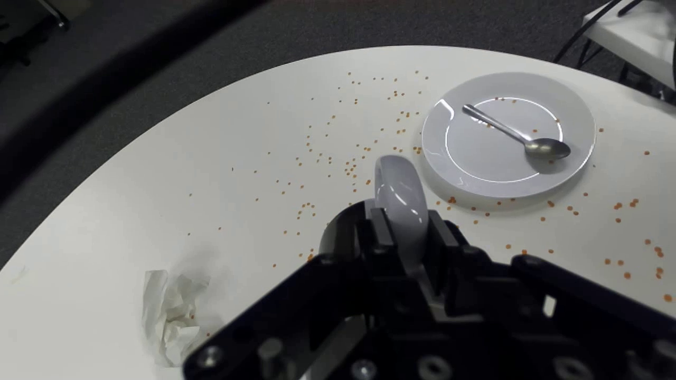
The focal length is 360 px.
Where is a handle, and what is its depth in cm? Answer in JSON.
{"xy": [470, 110], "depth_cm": 47.9}
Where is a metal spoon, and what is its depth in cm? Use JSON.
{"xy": [545, 148], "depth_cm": 40.4}
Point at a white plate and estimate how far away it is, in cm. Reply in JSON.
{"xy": [475, 156], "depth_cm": 44.4}
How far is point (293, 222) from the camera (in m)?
0.49
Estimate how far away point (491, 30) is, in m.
1.57
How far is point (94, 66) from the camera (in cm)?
272.3
